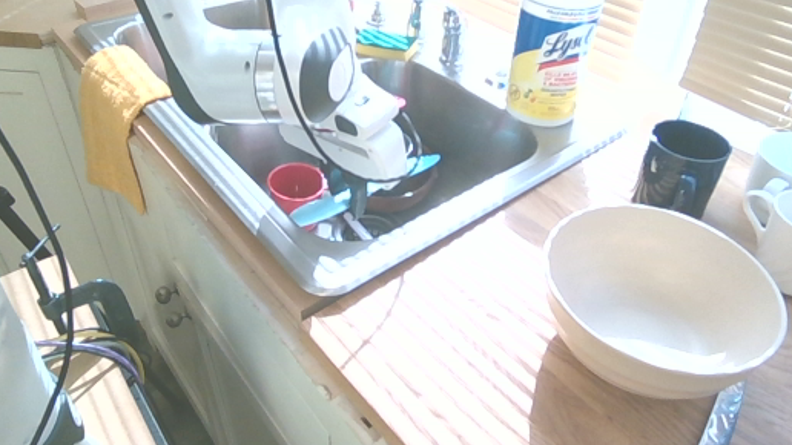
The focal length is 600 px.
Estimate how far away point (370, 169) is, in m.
0.72
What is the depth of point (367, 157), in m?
0.71
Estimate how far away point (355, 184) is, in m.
0.79
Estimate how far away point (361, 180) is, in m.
0.79
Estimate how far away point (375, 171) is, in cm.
72.0
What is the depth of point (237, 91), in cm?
58.6
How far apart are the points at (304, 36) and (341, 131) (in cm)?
14.3
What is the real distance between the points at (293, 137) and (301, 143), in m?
0.01
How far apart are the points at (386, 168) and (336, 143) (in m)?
0.08
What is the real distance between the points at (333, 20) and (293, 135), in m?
0.22
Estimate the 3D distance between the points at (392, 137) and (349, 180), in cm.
11.7
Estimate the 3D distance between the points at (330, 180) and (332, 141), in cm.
8.8
